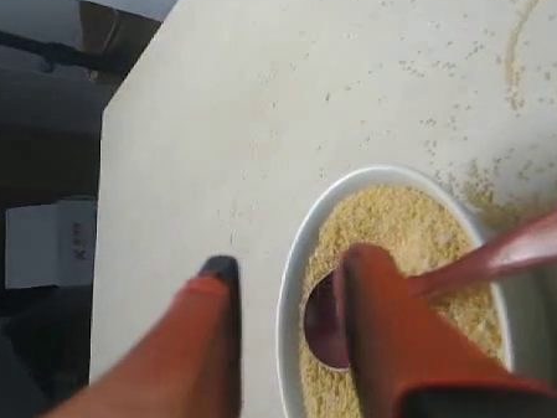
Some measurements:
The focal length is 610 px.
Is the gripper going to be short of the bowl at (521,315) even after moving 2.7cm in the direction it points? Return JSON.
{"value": true}

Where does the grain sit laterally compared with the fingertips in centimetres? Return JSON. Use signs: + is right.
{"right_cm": 3.9}

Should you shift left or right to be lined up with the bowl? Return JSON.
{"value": "right"}

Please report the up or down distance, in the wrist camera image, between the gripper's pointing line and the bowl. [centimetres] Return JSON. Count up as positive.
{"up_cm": -4.1}

